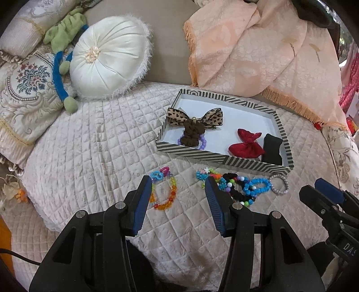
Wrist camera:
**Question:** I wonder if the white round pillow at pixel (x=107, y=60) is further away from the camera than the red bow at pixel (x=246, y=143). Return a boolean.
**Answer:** True

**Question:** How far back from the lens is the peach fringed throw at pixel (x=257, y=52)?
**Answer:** Roughly 13.5 inches.

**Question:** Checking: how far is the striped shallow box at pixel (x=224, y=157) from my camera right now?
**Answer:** Roughly 10.5 inches.

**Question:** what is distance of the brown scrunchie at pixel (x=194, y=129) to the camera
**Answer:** Roughly 12.4 inches.

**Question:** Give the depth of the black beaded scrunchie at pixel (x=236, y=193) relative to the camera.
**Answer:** Roughly 9.2 inches.

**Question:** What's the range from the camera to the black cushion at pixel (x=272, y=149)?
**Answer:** Roughly 10.7 inches.

